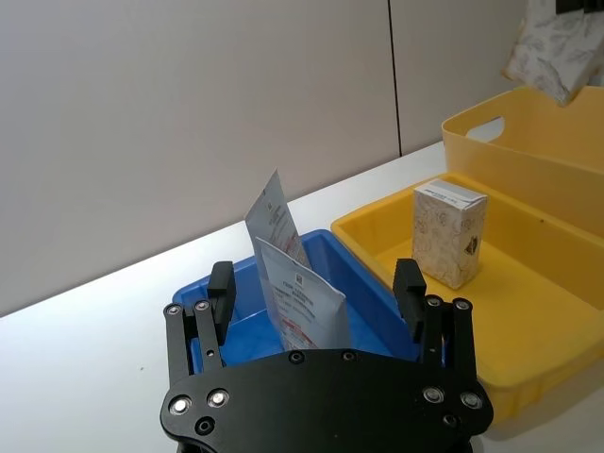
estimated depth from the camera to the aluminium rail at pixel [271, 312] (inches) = No aluminium rail in this image.
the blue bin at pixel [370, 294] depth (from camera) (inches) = 13.2
